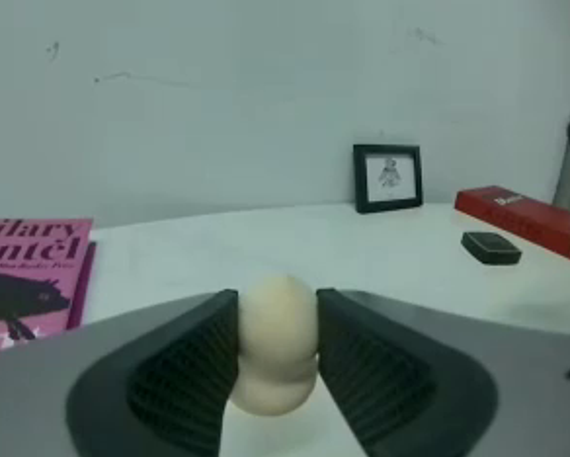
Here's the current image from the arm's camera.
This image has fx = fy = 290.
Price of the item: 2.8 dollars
Check: the surface at (135, 118) nearer than 80 centimeters to camera? Reply YES or NO. Answer: YES
What is the distance between the camera and the surface at (453, 332) (centimeters)? Answer in a sentence. Answer: It's 7.7 centimeters away.
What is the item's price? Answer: 2.8 dollars
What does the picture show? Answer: A gripper holds a pale, rounded object over a white surface with books, a small dark object and a black-framed picture against a pale wall.
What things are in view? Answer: Two books, a framed picture, a small dark object, a pale rounded object and a gripper.
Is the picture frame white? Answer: No, the picture frame is black.
In this image, is the point near (278, 342) over 30 centimeters away from the camera? Reply YES or NO. Answer: NO
Depth-wise, the surface at (529, 163) or the surface at (49, 108): which comes first? Answer in a sentence. Answer: The closer one is the surface at (49, 108).
